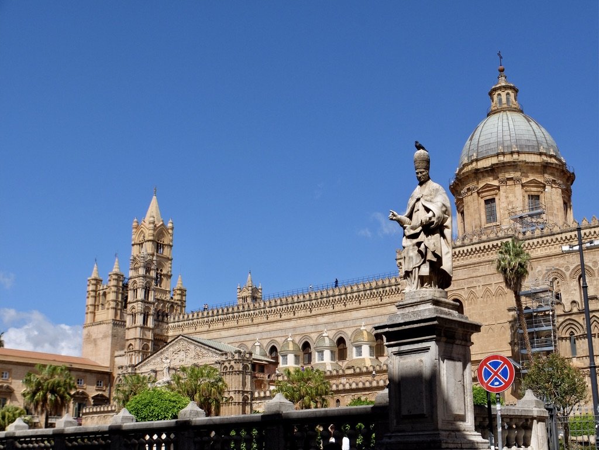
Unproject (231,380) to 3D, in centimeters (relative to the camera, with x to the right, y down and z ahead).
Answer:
(-543, 1236, 5597)

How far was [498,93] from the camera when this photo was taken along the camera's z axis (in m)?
59.8

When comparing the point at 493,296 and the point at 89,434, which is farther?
the point at 493,296

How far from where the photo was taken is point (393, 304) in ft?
186

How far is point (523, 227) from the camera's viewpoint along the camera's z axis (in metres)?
52.8

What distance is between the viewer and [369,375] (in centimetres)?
5281

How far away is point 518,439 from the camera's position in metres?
12.8

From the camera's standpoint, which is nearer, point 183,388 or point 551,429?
point 551,429

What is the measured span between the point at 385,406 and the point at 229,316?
60.0 meters

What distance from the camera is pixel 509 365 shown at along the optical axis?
12438 mm

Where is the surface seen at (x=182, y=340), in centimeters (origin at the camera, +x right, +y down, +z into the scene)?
(-1040, 1029, 6262)

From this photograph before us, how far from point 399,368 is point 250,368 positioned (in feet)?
160

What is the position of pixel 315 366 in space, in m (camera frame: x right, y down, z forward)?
(1.35, 11.87, 59.06)

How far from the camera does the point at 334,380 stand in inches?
2162

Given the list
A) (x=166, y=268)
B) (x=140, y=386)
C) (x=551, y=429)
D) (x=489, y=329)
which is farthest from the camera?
(x=166, y=268)

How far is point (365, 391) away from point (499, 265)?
44.8 ft

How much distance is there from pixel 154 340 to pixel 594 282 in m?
43.9

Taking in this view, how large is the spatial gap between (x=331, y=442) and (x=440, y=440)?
5.59 ft

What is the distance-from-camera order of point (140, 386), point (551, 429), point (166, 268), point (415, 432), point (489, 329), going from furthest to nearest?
point (166, 268), point (140, 386), point (489, 329), point (551, 429), point (415, 432)

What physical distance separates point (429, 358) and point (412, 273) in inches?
50.5

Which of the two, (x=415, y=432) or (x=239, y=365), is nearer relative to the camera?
(x=415, y=432)

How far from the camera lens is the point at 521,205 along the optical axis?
53562 mm

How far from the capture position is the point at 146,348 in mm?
70750
